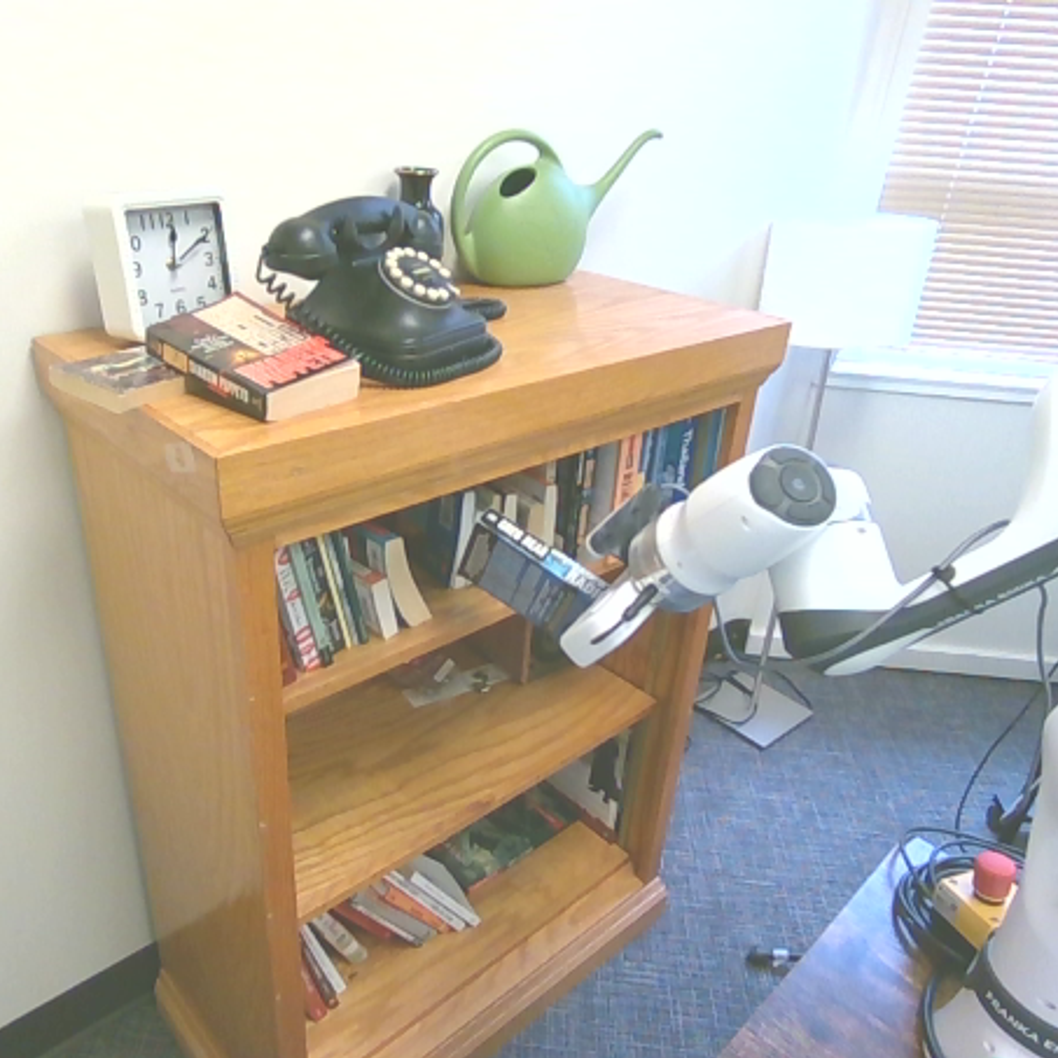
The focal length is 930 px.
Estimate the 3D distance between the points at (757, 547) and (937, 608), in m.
0.132
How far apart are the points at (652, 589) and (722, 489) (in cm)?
12.8
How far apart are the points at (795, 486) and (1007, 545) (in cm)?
14.7
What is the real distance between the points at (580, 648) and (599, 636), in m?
0.038
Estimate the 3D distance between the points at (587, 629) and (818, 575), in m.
0.198
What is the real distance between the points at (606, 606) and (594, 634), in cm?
2.7
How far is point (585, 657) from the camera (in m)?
0.846
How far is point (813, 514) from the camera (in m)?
0.695
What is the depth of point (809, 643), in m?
0.704
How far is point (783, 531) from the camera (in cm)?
69.9
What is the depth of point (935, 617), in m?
0.637
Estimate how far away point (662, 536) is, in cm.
79.4
